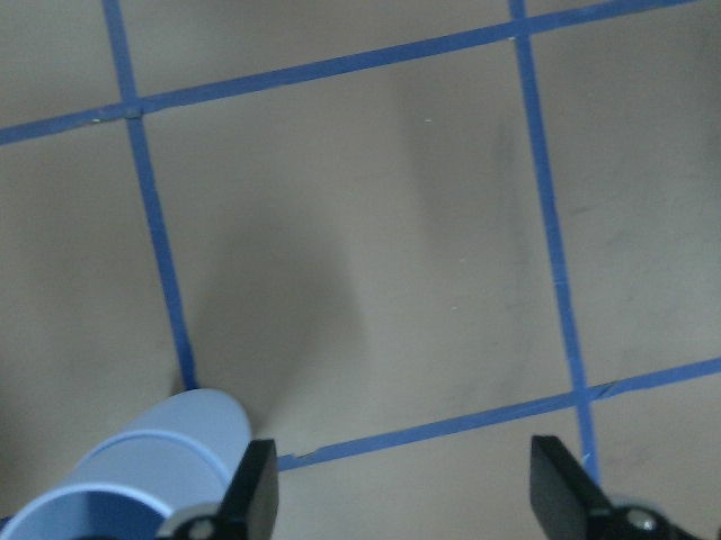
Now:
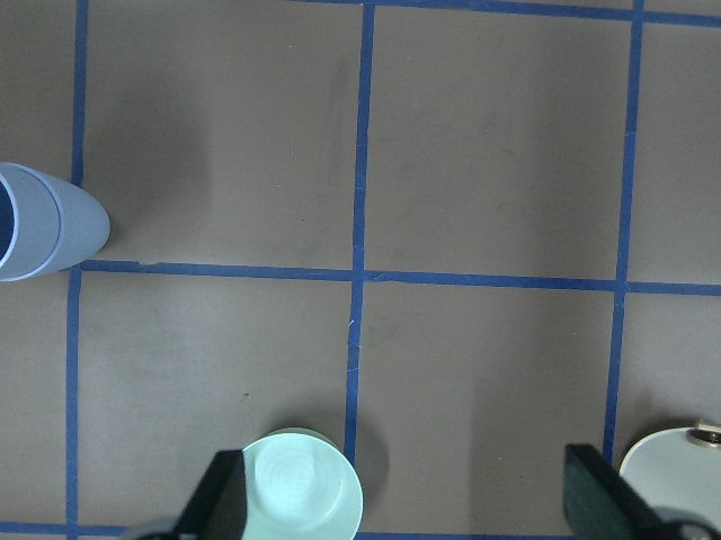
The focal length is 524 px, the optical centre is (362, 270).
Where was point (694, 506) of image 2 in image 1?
out of view
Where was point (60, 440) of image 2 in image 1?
out of view
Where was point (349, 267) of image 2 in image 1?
[568, 388]
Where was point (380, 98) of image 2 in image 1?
[560, 159]
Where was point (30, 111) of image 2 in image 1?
[102, 295]
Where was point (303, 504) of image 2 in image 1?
out of view
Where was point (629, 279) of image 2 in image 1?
out of view
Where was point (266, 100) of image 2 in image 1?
[411, 201]
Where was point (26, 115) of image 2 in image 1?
[98, 301]
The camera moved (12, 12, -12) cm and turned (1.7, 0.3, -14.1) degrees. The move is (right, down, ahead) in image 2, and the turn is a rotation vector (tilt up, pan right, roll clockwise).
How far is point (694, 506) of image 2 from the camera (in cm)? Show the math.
In image 1: out of view, so can't triangulate
Depth ≈ 48.0 cm
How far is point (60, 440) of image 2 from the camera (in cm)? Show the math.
In image 1: out of view, so can't triangulate
Depth ≈ 46.1 cm
